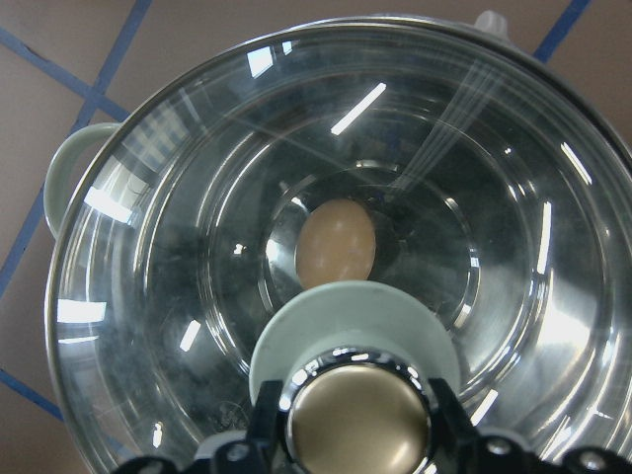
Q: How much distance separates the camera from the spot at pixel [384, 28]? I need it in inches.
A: 6.7 in
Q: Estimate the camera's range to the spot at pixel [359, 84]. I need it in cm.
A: 20.7 cm
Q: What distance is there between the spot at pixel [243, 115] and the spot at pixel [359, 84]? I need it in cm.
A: 5.5 cm
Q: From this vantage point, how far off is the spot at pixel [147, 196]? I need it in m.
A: 0.206 m
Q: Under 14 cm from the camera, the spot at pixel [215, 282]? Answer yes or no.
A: no
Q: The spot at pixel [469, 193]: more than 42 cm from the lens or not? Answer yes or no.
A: no
